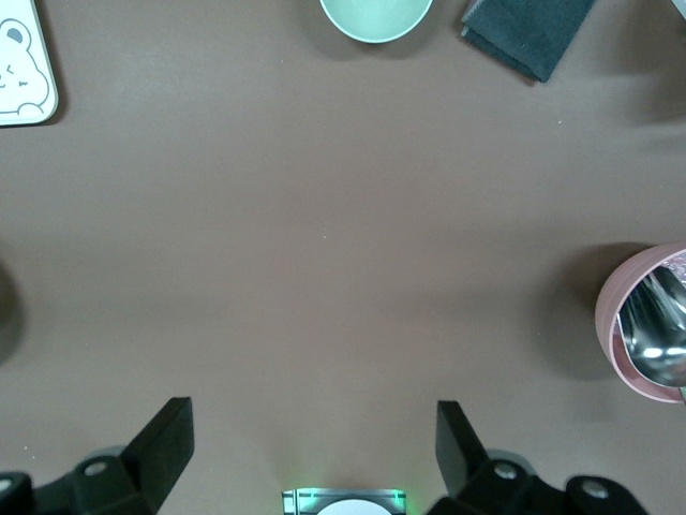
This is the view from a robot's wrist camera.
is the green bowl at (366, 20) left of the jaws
No.

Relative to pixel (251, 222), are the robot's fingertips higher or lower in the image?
Lower.

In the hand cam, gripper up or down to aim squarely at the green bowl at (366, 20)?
up

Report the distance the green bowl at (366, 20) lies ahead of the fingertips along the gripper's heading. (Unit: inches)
13

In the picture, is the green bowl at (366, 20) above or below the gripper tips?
Above.

